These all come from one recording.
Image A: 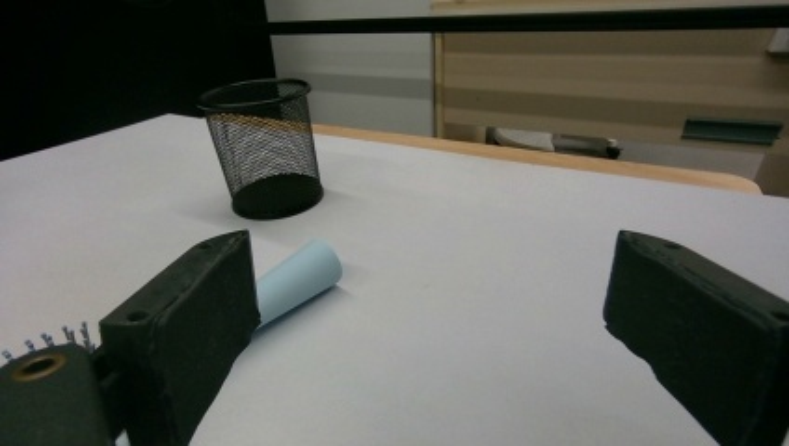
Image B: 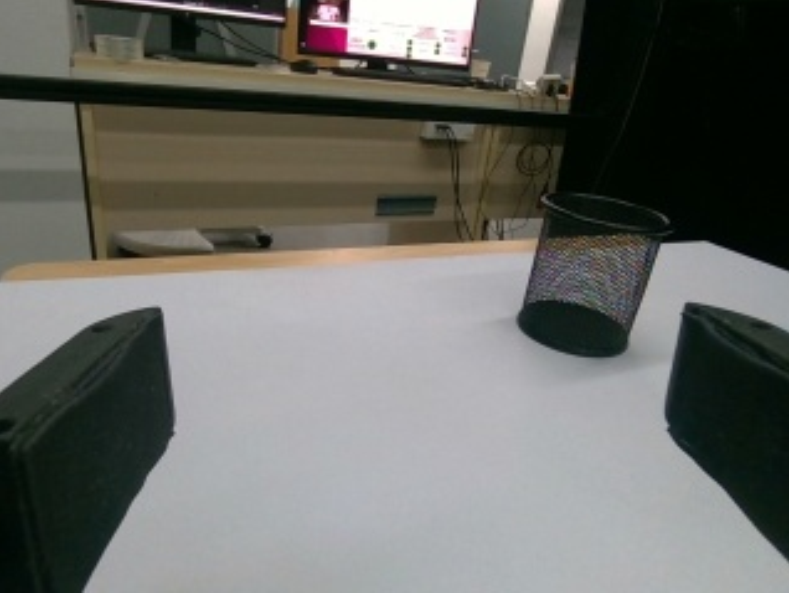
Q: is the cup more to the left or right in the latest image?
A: right
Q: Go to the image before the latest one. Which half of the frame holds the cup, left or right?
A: left
